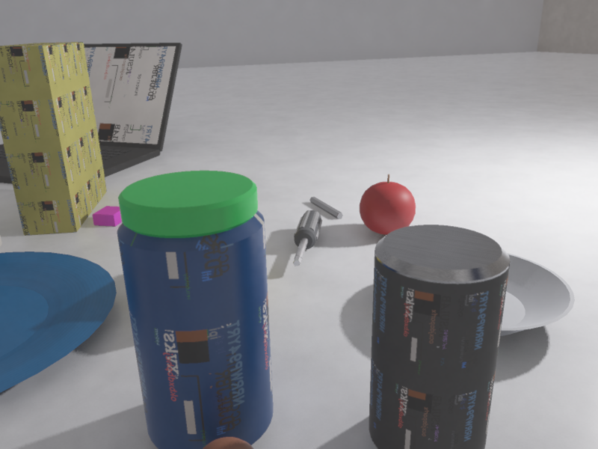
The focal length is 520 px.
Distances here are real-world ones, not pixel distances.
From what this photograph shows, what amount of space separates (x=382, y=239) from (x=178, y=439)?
0.503ft

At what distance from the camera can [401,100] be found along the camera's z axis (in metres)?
1.659

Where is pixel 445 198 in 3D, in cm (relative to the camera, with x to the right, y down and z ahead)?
(20.3, -3.6, 72.2)

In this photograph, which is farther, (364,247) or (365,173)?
(365,173)

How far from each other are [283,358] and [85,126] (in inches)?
18.66

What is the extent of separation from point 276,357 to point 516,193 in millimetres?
500

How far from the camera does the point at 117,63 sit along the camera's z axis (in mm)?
1068

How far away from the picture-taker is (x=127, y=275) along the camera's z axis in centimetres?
26.1

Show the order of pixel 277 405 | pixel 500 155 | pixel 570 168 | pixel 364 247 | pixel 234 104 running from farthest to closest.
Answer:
pixel 234 104 → pixel 500 155 → pixel 570 168 → pixel 364 247 → pixel 277 405

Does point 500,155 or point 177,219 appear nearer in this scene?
point 177,219

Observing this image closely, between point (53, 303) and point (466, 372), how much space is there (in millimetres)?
358

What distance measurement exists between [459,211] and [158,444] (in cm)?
49.5

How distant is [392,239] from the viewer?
0.272 m

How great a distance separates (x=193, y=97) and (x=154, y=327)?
1.686m

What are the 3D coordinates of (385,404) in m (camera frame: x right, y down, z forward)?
(0.046, 0.095, 0.276)

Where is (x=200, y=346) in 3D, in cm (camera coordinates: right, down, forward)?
(-4.9, 6.0, 25.9)

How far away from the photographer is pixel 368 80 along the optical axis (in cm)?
228.6

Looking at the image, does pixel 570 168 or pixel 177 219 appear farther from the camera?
pixel 570 168

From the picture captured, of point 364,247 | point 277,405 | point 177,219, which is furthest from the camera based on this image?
point 364,247

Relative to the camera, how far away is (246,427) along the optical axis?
0.946 feet

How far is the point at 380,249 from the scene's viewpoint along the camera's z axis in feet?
0.864

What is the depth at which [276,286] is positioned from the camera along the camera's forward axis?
487mm

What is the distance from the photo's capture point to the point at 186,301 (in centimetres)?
25.0
